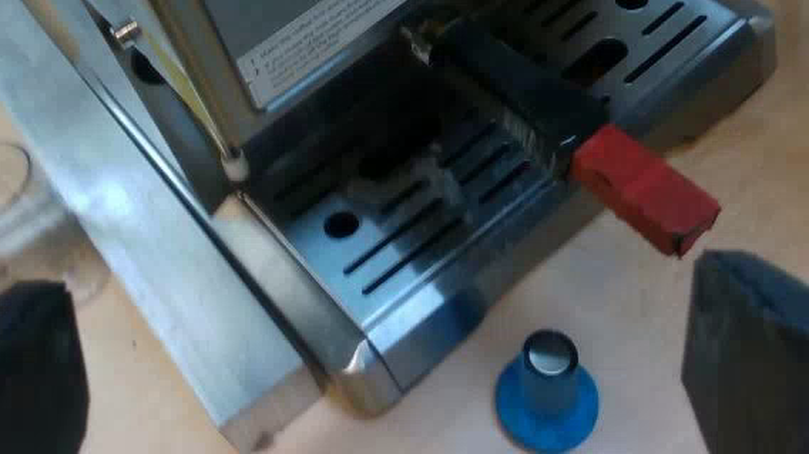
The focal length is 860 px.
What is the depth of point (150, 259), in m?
0.469
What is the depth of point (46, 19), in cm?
61.3
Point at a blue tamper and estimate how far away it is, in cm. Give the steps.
Location: (547, 403)
Endpoints: (501, 418), (586, 372)
Size in the image = sqrt((586 - 501)^2 + (418 - 372)^2) = 97 px
Actual size: about 4.9 cm
Distance = focal length * actual size / size in the image = 860 * 4.9 / 97 = 43.4 cm
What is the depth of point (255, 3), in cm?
25.3
